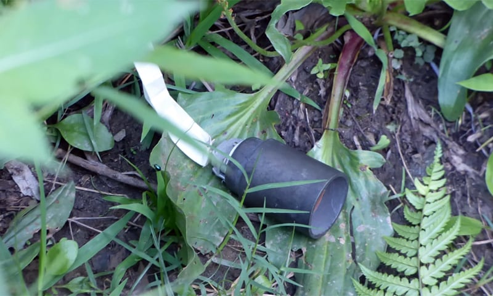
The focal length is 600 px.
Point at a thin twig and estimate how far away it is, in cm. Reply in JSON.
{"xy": [103, 169], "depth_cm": 32.1}
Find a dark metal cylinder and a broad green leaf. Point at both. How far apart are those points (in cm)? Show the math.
Dark metal cylinder: at (292, 197), depth ≈ 31.5 cm
Broad green leaf: at (188, 175), depth ≈ 32.1 cm
Gap in the image plane ≈ 5.6 cm
Depth gap = 32.1 − 31.5 = 0.6 cm
Straight-line distance = √(gap in the image plane² + depth gap²) = √(5.6² + 0.6²) = 5.6 cm
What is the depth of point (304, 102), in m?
0.363
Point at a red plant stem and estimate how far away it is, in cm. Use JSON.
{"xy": [342, 75], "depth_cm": 36.6}
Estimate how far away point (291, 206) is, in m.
0.316
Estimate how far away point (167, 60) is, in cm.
17.3
